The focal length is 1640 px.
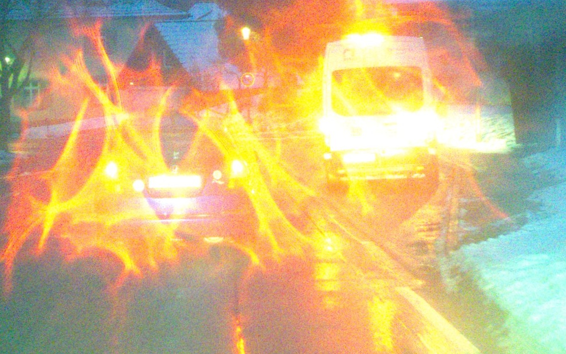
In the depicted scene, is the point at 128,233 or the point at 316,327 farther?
the point at 128,233

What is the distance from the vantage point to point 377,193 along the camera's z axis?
2823 cm

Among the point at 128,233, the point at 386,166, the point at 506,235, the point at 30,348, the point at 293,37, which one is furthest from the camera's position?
the point at 293,37

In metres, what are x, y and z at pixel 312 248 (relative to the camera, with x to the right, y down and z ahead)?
(0.29, 0.71, 16.29)

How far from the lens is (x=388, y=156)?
2821 cm

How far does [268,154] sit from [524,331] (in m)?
6.18

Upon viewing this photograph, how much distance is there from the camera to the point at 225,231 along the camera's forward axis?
16.3 meters

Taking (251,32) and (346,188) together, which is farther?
(251,32)

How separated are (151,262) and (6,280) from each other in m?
1.46

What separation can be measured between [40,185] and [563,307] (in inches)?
273

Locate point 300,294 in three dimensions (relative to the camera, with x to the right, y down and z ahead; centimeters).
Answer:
(14, 97, 1371)

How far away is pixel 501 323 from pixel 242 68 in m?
61.0

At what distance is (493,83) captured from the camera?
68.6 meters

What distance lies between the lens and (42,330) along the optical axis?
11.7 meters

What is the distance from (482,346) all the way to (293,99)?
64.3 m

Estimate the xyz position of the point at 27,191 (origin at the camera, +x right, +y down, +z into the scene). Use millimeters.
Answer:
(-2533, 145, 16197)

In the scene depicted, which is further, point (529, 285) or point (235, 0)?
point (235, 0)

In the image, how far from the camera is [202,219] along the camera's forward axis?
53.5ft

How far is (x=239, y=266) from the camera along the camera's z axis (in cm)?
1655

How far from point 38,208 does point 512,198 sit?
9138 mm

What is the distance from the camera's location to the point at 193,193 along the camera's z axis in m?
16.3

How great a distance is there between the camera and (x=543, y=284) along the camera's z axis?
12.0 meters

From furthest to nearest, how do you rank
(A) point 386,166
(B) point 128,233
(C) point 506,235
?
(A) point 386,166 → (C) point 506,235 → (B) point 128,233
